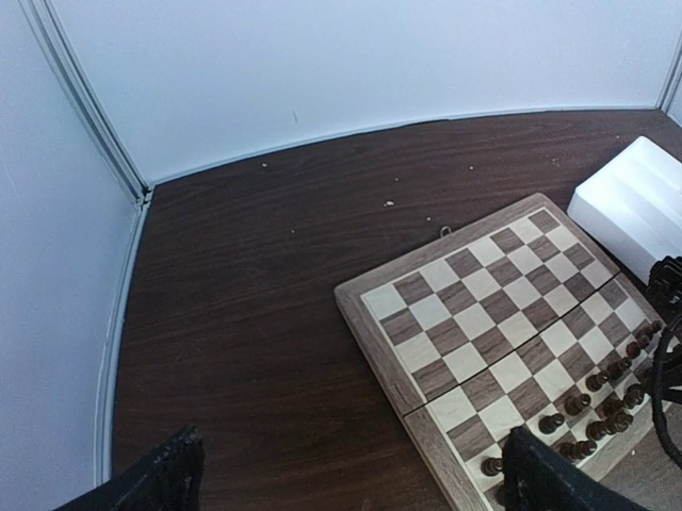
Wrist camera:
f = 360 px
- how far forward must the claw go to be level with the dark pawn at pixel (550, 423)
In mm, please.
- About 107 mm
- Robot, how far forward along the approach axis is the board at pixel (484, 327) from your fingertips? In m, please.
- About 0.197 m
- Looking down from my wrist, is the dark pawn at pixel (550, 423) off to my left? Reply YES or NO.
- NO
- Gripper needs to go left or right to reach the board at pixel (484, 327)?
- Right
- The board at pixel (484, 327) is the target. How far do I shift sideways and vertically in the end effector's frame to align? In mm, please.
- Right 119 mm and down 92 mm
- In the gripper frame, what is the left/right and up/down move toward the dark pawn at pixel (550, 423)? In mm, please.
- Right 160 mm and down 130 mm
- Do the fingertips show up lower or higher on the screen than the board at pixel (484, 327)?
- Lower
